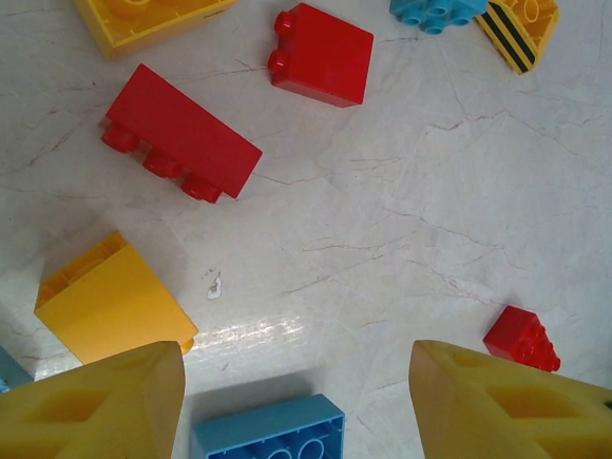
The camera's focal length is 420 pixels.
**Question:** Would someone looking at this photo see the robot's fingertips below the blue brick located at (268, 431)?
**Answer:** no

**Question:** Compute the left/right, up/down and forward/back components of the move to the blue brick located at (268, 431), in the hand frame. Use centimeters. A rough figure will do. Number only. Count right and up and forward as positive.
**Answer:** (-1, -8, 4)

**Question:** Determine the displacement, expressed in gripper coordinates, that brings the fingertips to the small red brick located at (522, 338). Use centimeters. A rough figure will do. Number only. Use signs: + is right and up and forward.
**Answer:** (14, -11, 12)

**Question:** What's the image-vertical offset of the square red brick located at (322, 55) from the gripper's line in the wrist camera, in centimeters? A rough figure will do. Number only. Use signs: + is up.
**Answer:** 5

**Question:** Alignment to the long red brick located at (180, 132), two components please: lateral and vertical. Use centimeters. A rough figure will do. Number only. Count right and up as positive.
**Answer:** (-4, 4)

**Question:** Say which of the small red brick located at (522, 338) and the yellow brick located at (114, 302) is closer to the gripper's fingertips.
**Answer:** yellow brick

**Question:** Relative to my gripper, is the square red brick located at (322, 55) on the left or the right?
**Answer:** right

